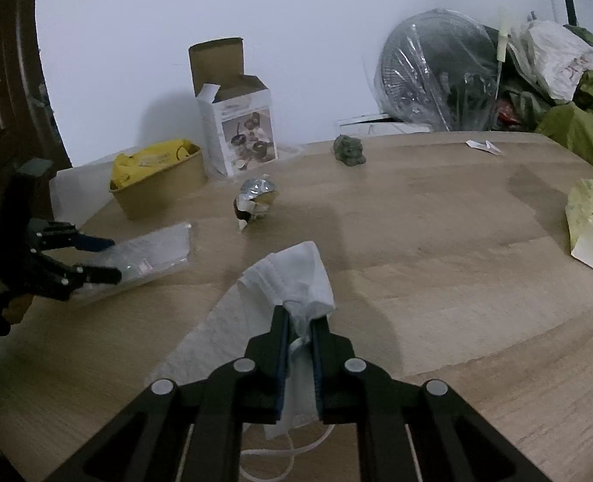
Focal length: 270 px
Give the pixel coordinates of a plastic-wrapped fan. Format: JSON
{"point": [437, 75]}
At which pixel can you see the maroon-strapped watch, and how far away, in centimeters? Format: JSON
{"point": null, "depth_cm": null}
Give a pixel on the crumpled foil wrapper, and its distance along the optical axis in centimeters. Format: JSON
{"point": [256, 201], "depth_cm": 27.5}
Where in the image do you see an opened white carton, and how far from the camera (in centimeters)? Format: JSON
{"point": [242, 127], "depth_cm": 37.3}
